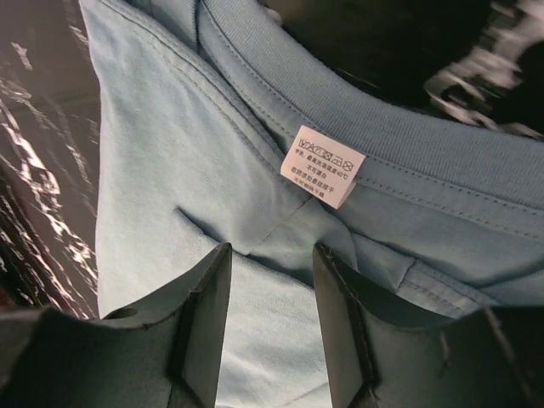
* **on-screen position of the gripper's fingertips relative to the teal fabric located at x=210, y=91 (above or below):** below
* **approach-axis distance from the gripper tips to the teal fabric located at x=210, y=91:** 42 mm
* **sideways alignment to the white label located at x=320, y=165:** right 18 mm
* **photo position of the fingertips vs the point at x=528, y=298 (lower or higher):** higher
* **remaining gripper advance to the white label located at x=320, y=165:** 8 mm
